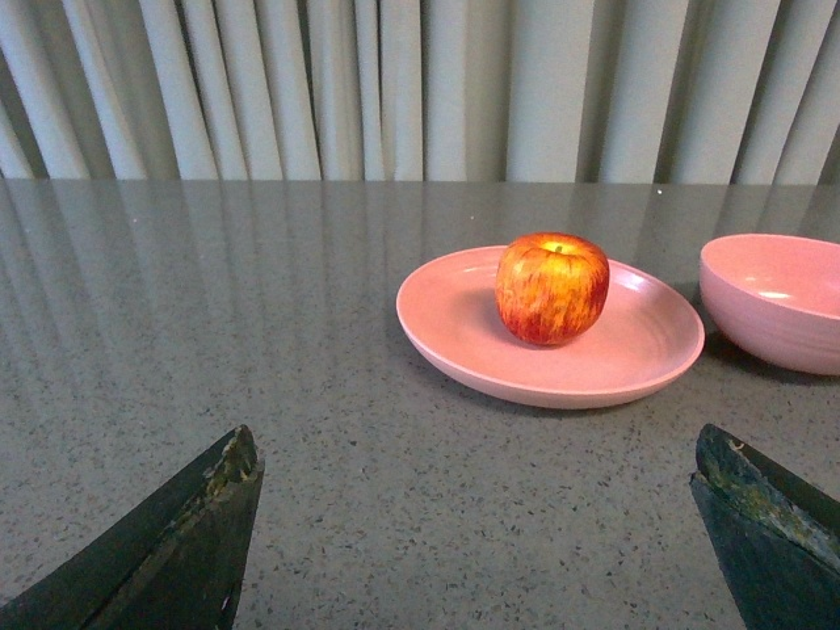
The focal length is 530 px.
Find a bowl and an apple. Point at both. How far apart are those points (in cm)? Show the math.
Bowl: pixel (756, 272), depth ≈ 38.4 cm
Apple: pixel (553, 276), depth ≈ 30.1 cm
Gap across the image ≈ 17.3 cm
Depth gap = 38.4 - 30.1 = 8.3 cm
Distance = sqrt(gap across the image^2 + depth gap^2) = sqrt(17.3^2 + 8.3^2) = 19.2 cm
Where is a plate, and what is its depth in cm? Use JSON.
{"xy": [643, 341], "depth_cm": 34.2}
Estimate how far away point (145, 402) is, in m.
0.295
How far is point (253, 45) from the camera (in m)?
0.629
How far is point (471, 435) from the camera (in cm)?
27.2
